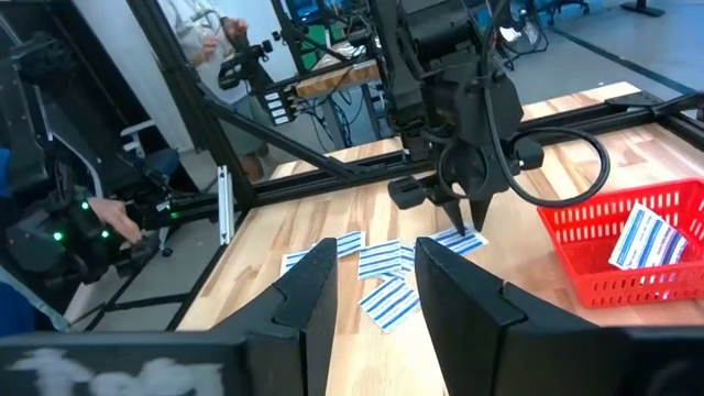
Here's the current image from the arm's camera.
Which side, right or left, should the arm veer to avoid clipping the red basket at (585, 226)? Return JSON.
Answer:
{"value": "left"}
Trimming the image from the bottom edge upward, which of the blue-striped packet at (392, 303) or the striped packet at (473, 243) stays visible longer? Return JSON.
Answer:
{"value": "the striped packet"}
From the camera's view, to which side is the gripper displaced from the striped packet at (473, 243), right or left? Return JSON.
Answer:
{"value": "left"}
